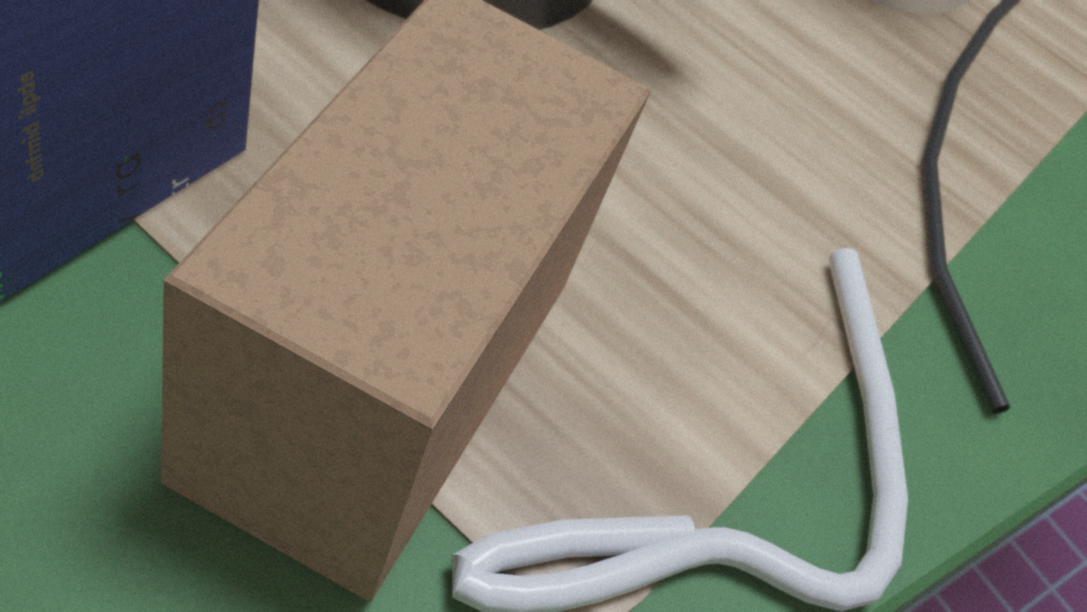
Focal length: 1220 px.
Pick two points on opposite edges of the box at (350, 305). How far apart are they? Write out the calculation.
Physical span ≈ 9.4 cm
Opposite edges: (220, 517), (524, 22)
Apparent span = √((524 − 220)² + (517 − 22)²) = 581 px
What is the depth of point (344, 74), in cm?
26.4
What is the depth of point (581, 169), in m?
0.185
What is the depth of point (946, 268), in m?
0.271
